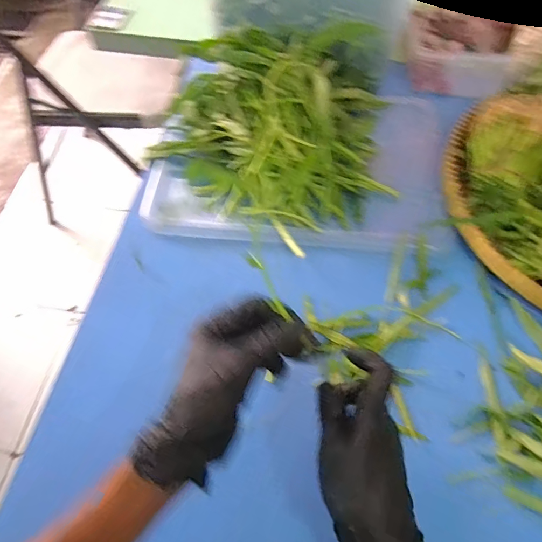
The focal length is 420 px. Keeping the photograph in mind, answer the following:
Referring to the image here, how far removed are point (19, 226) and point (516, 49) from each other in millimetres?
1420

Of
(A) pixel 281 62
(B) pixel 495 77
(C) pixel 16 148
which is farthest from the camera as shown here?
(C) pixel 16 148

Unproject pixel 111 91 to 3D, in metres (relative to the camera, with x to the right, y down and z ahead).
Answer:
(-0.463, -0.520, 1.208)

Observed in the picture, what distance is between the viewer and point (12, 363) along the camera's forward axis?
48.37 inches

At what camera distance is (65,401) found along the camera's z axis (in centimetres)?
42.2

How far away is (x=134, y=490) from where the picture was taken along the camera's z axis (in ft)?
0.924

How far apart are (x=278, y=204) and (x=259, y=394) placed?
0.746 ft

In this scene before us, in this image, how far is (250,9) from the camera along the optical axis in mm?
584

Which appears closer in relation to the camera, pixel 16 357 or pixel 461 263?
pixel 461 263

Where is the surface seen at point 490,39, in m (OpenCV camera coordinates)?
(0.350, -0.370, 0.665)

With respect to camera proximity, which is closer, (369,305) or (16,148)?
(369,305)

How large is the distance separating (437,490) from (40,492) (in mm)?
371

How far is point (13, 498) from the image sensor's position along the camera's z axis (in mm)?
378

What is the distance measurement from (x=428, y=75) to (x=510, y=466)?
546 millimetres

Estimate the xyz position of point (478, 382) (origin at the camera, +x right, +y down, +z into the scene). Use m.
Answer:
(0.210, 0.113, 0.423)

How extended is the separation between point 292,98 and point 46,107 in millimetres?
788

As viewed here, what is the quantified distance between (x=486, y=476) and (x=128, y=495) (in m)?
0.315

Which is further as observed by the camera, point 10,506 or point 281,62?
point 281,62

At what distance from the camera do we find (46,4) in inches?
72.50

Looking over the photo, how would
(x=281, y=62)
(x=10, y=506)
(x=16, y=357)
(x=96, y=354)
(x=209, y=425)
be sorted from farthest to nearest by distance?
(x=16, y=357), (x=281, y=62), (x=96, y=354), (x=10, y=506), (x=209, y=425)

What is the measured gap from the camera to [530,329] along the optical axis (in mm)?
452

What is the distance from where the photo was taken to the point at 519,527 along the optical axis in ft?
1.221

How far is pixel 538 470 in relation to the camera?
0.377 meters
